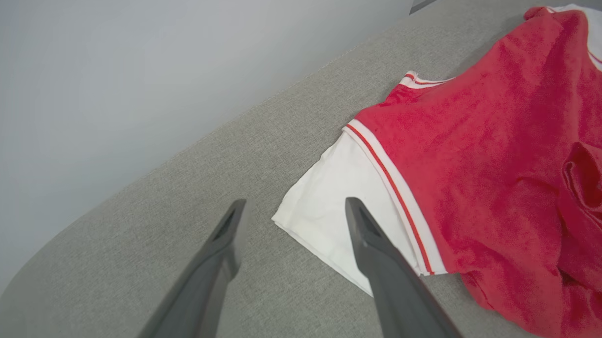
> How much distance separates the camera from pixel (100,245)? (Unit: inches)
10.6
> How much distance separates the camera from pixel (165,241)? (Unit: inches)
10.2
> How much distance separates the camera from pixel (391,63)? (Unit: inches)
12.7
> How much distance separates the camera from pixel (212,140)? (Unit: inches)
11.9
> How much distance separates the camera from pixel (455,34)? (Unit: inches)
13.3
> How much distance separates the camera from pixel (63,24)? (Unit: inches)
9.0
